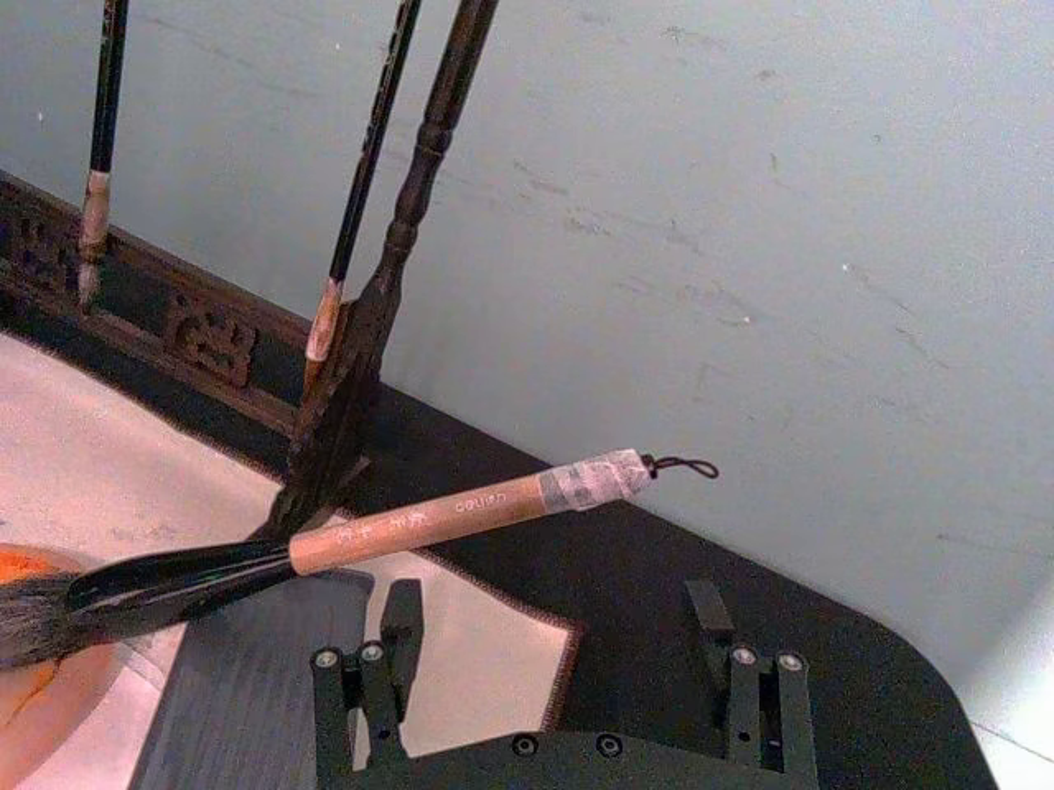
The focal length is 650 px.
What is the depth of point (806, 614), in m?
0.432
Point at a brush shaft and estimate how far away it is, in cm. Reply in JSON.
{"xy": [605, 478], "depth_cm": 19.8}
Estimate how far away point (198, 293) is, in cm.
30.3
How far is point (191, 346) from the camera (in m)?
0.315
